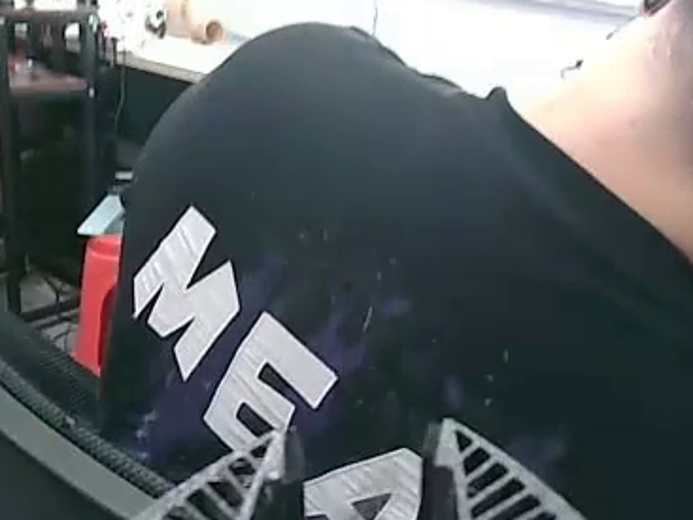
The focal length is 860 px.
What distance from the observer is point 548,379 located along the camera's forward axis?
1.072 feet

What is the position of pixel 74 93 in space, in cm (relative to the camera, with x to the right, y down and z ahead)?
(-50.3, -30.7, 161.7)

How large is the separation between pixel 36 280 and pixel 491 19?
1.129 metres

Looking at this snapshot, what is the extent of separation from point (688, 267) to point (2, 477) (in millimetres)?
385

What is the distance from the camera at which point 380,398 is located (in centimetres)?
35.3

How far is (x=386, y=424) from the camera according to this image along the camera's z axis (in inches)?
13.86

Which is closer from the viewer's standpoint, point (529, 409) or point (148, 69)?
point (529, 409)

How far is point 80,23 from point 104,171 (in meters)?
0.274

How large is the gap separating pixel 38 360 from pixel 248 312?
145 mm

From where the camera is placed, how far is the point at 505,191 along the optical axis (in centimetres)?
33.7

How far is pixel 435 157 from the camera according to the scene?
0.353 metres

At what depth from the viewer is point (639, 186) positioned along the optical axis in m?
0.321

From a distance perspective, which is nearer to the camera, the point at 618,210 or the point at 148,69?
the point at 618,210

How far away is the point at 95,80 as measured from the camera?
1.623 metres

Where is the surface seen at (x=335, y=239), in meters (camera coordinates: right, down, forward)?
(-0.005, -0.009, 0.363)

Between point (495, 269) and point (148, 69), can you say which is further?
point (148, 69)

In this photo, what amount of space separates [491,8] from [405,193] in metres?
1.674

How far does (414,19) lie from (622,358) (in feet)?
5.835

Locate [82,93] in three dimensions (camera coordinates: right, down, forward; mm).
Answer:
(-491, -308, 1623)

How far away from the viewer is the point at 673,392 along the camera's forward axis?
1.054ft

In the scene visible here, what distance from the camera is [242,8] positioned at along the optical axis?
2125 millimetres
